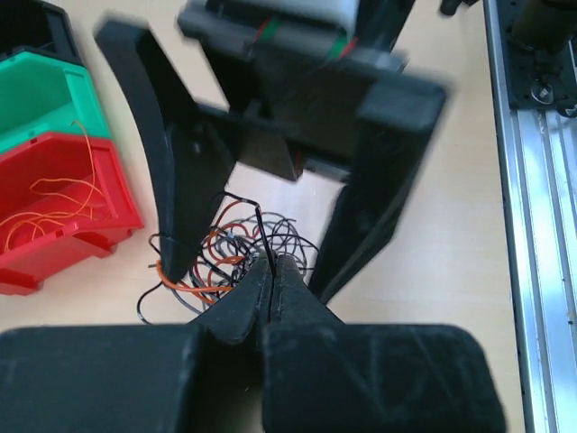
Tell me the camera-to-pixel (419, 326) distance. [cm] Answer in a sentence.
The camera is separated from pixel (419, 326) by 3.5 cm.
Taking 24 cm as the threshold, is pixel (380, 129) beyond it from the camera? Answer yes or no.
No.
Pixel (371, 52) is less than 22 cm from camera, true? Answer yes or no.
Yes.
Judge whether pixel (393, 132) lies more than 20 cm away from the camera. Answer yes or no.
No.
